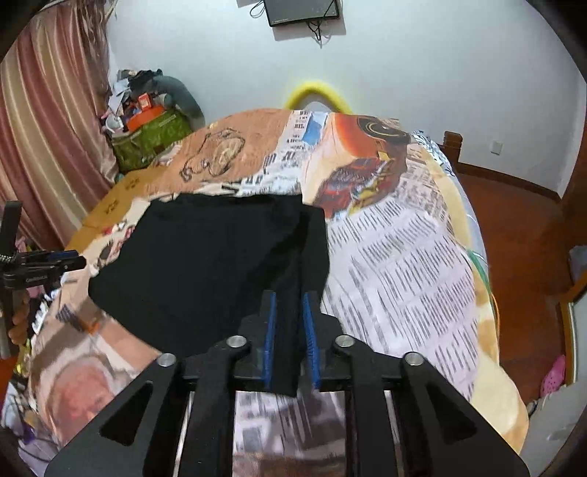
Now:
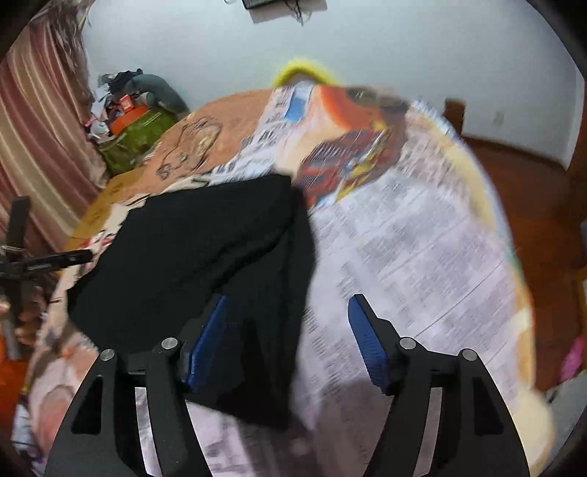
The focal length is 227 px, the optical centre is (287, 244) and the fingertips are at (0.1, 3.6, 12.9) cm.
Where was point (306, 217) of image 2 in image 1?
[325, 228]
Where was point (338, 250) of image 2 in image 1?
[347, 256]
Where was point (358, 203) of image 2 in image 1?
[363, 220]
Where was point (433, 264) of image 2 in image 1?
[415, 271]
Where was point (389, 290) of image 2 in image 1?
[381, 293]
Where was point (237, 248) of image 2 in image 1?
[268, 253]
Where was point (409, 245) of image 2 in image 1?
[398, 253]
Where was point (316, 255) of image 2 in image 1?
[331, 259]
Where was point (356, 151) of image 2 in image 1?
[364, 176]
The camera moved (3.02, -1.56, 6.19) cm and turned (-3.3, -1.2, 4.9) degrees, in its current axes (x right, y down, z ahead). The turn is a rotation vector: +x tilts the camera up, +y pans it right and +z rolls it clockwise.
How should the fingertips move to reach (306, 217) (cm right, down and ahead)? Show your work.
Same point in image 1: (325, 228)
Lens distortion: small
With the camera's turn undone = (325, 228) rotated by (3.3, 1.2, -4.9) degrees = (328, 211)
Parallax in x = 328 - 306 = 22 px
Pixels from centre = 328 - 287 = 41 px
Depth = (focal length × move right - pixels from centre × move ahead) / parallax = (227 × 3.02 - 41 × 6.19) / 22 = (685.54 - 253.79) / 22 = 431.75 / 22 = 19.6 cm
Right of the camera = (x - centre x) × depth / focal length = (306 - 287) × 19.6 / 227 = 1.6 cm
Down from the camera = (y - centre y) × depth / focal length = (217 - 244) × 19.6 / 227 = -2.3 cm
Offset = (right, down, depth) - fingertips = (1.6, -2.3, 19.6) - (0.1, 3.6, 12.9) = (1.5, -5.9, 6.7) cm
Between the fingers? no
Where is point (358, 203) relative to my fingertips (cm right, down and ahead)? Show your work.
Same point in image 1: (363, 220)
Lens distortion: small
With the camera's turn undone = (363, 220) rotated by (3.3, 1.2, -4.9) degrees = (366, 200)
Parallax in x = 366 - 358 = 8 px, too small to triangulate
Estimated depth ≈ 19.1 cm
Right of the camera ≈ 6.3 cm
Down from the camera ≈ -3.6 cm
Offset = (right, down, depth) - fingertips = (6.3, -3.6, 19.1) - (0.1, 3.6, 12.9) = (6.2, -7.2, 6.2) cm
Between the fingers? no
